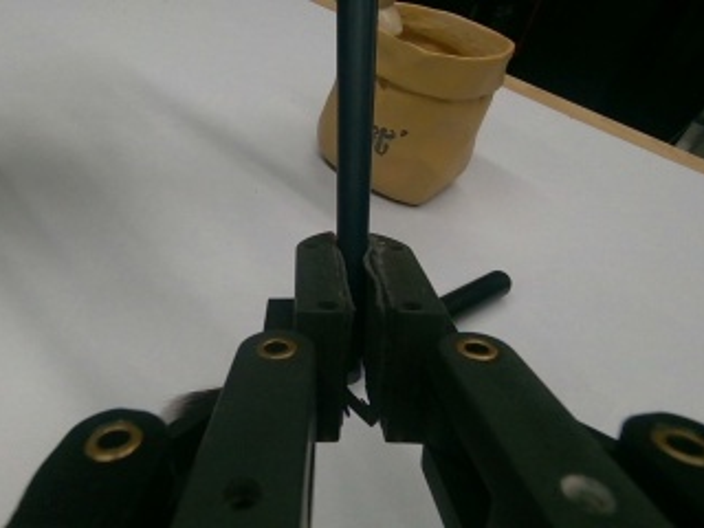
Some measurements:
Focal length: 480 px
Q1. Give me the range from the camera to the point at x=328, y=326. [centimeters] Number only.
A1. 8

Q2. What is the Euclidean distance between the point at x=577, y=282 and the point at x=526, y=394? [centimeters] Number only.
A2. 19

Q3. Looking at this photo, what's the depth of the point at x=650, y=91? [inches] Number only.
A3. 57

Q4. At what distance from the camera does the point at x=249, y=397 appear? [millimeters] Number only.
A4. 60

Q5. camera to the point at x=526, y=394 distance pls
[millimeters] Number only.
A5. 63

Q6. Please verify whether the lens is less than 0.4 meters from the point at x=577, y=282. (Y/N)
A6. Y

